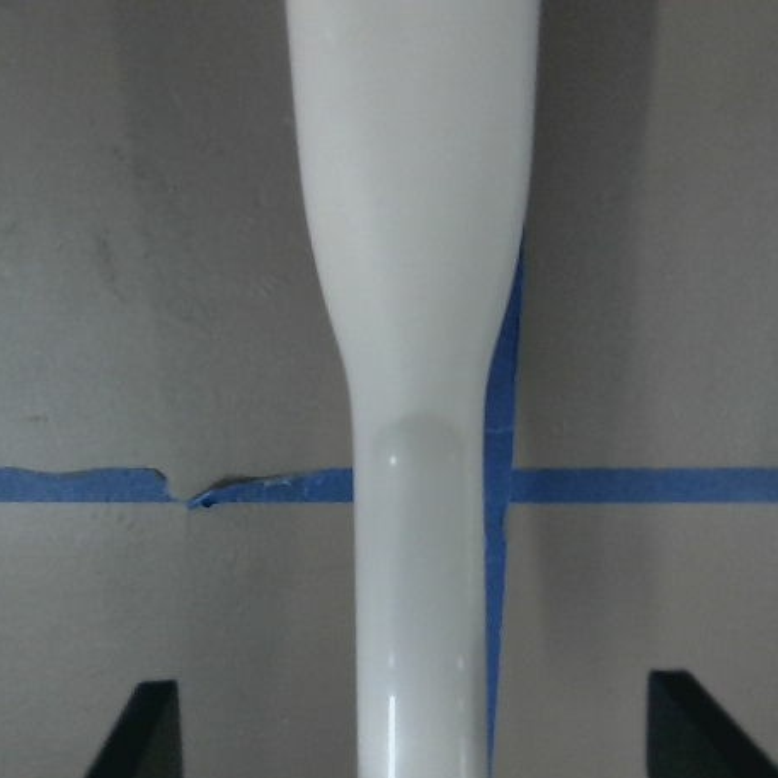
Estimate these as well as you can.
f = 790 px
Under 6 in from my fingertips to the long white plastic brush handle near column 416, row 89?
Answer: Yep
